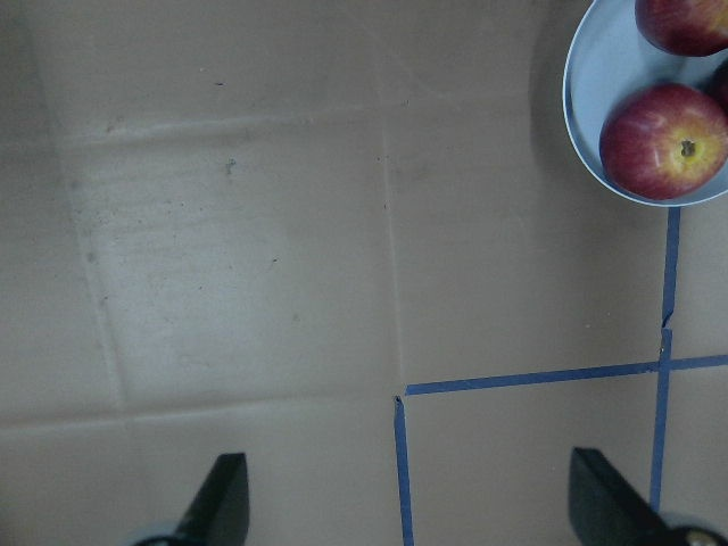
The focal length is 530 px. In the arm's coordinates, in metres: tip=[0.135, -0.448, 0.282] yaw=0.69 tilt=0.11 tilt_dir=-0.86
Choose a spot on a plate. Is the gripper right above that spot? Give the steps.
Plate: pixel (612, 61)
Where the gripper would land: (380, 273)
Offset right in the picture: about 0.176 m
Offset up in the picture: about 0.162 m
Picture right, in the arm's axes = (cos(yaw), sin(yaw)) = (cos(0.69), sin(0.69)) = (0.771, 0.637)
Picture up, in the arm's axes = (-sin(yaw), cos(yaw)) = (-0.637, 0.771)
Move = offset right * picture right + offset up * picture up = 0.176 * (0.771, 0.637) + 0.162 * (-0.637, 0.771) = (0.033, 0.237) m
New position = tip + move = (0.135, -0.448) + (0.033, 0.237) = (0.168, -0.211) m
Length of the move = sqrt(0.033^2 + 0.237^2) = 0.239 m
Lined up (within 0.02 m)? 0.239 >= 0.02, so no
